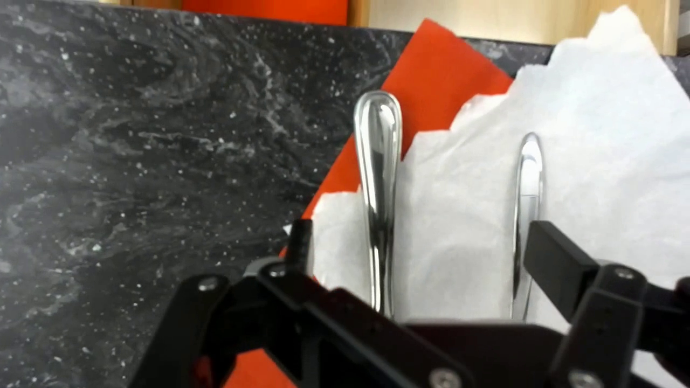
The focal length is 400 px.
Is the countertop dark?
Yes, the countertop is dark with lighter specks and streaks.
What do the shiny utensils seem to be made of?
They seem to be made of polished metal.
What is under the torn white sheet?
A red-orange sheet is partly under the white one.
Find the real distance, not the image one, between the spot at pixel <379, 205> and pixel <128, 308>. No need to be exact.
roughly 12cm
